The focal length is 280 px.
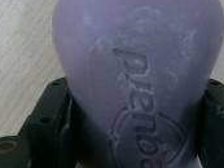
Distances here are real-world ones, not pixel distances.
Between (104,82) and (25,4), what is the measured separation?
0.153ft

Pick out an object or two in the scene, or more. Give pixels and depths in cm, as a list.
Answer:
- purple soap-like block (140,91): 7.4 cm

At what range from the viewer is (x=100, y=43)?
0.072 m

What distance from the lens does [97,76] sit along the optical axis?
0.075 metres

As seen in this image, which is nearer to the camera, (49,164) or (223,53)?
(49,164)

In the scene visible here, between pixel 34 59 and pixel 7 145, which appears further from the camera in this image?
pixel 34 59

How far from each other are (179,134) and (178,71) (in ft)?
0.062

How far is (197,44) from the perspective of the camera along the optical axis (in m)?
0.073

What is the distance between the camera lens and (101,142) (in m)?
0.081

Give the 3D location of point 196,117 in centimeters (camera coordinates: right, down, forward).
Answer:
(2.5, 1.0, 8.5)

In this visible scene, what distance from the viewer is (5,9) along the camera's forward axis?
9.9 cm

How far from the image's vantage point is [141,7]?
7.0 cm

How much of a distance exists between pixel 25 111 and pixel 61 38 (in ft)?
0.144

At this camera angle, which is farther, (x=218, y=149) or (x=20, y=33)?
(x=20, y=33)

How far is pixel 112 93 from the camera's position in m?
0.075

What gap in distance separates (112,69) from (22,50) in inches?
1.77

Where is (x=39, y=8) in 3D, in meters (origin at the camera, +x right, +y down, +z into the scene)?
(-0.026, -0.027, 0.100)

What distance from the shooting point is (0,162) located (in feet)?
0.206
